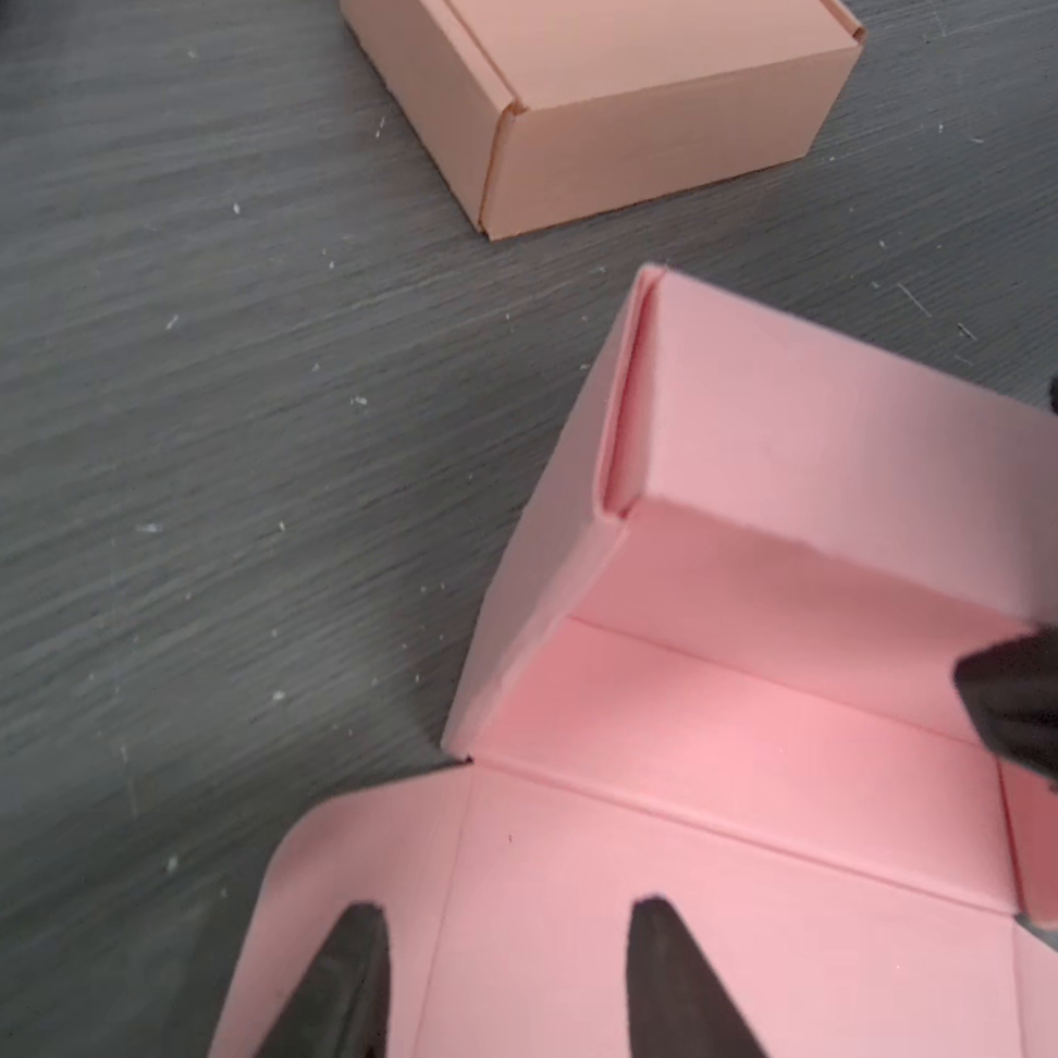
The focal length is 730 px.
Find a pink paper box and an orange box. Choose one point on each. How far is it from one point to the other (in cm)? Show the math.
Pink paper box: pixel (797, 520), depth ≈ 9.0 cm
Orange box: pixel (616, 58), depth ≈ 21.5 cm
Difference across the image ≈ 12.9 cm
Depth difference = 21.5 − 9.0 = 12.5 cm
Total distance = √(difference across the image² + depth difference²) = √(12.9² + 12.5²) = 18.0 cm
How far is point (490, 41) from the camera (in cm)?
20.5
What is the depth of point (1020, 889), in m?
0.18
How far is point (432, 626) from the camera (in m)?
0.18
